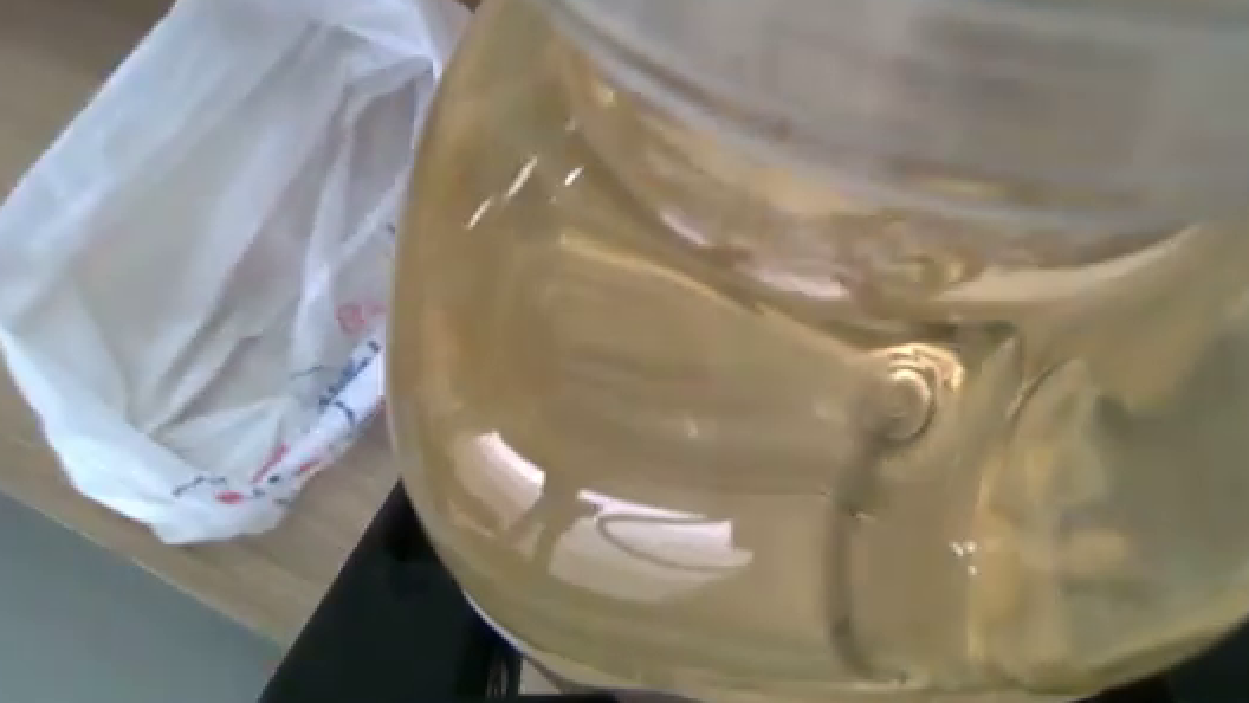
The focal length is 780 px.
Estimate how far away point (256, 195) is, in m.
0.48
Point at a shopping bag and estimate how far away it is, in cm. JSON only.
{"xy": [183, 346], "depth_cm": 46.5}
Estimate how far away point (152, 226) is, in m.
0.45
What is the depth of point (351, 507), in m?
0.44
